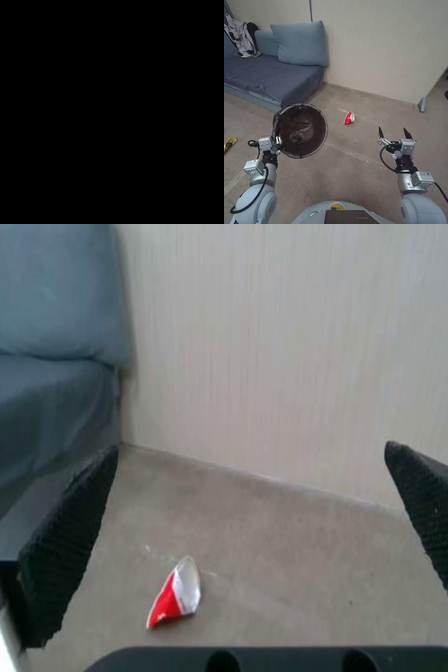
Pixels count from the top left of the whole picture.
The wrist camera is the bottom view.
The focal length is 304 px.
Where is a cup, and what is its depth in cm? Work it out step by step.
Position in the image: (175, 595)
Opposite edges: (162, 588), (196, 607)
Size in the image = sqrt((196 - 162)**2 + (607 - 588)**2) = 39 px
Actual size ~ 8.5 cm
Depth = focal length * actual size / size in the image = 304 * 8.5 / 39 = 66.3 cm
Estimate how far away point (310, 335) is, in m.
0.95
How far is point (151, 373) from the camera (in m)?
1.18
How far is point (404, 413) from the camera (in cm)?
92.5
